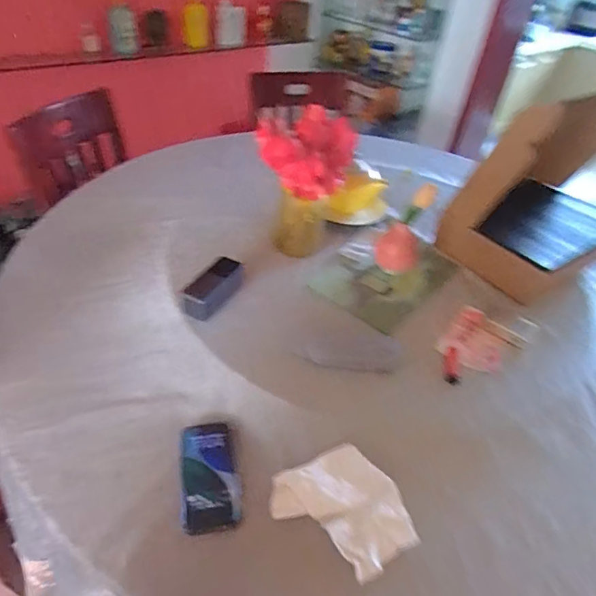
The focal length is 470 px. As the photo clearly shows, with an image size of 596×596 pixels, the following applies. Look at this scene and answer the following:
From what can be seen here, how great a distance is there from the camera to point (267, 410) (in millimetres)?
709

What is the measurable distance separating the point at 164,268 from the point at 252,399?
35.2 cm

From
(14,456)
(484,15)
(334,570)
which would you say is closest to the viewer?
(334,570)

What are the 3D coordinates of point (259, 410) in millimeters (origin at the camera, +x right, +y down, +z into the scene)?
(-58, 171, 708)

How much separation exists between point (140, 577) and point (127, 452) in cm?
16.2

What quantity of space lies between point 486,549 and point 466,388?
0.786 ft

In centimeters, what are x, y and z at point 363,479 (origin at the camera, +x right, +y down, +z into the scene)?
(8.7, 24.2, 61.9)

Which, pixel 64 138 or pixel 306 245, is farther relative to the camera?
pixel 64 138

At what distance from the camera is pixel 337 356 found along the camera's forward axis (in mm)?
767

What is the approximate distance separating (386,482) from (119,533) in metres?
0.34

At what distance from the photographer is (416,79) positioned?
2601 millimetres

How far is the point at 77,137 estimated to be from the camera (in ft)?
4.96

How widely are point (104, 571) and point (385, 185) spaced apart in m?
0.88

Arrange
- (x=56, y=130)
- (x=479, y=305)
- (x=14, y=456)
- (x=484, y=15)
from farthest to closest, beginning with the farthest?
1. (x=484, y=15)
2. (x=56, y=130)
3. (x=479, y=305)
4. (x=14, y=456)

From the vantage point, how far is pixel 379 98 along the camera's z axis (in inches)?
106.82

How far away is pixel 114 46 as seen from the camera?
7.016 feet

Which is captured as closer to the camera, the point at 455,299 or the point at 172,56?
the point at 455,299

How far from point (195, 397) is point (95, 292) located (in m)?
0.36

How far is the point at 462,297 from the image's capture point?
92.7 cm

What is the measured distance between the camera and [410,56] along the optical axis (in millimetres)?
2560

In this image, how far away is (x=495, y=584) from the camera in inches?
22.36

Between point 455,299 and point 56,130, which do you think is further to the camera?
point 56,130

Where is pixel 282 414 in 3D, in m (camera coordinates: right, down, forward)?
(-0.024, 0.176, 0.707)
